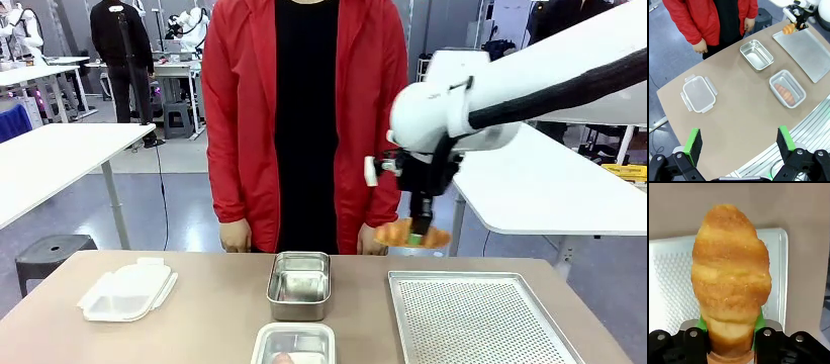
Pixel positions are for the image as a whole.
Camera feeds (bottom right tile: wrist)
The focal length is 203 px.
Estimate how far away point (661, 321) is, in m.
0.333
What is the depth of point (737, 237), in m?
0.107
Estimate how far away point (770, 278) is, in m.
0.114
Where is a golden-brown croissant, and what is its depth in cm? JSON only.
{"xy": [731, 275], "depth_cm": 10.3}
